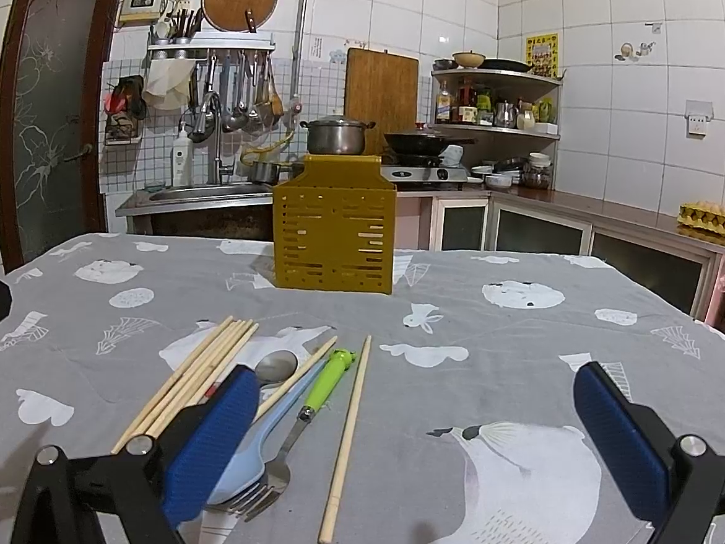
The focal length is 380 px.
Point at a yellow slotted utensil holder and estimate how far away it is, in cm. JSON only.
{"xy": [334, 243], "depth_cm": 46.1}
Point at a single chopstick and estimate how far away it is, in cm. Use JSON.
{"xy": [348, 435], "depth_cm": 22.5}
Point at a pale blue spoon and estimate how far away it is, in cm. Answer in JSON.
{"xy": [244, 469], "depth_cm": 18.3}
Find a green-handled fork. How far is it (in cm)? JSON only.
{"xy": [314, 404], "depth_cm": 25.1}
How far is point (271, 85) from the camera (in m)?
1.56
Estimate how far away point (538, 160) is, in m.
2.02
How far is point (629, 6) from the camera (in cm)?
146.1
